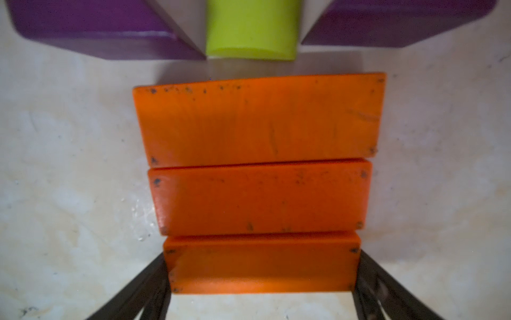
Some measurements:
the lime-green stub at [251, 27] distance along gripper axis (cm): 0.6
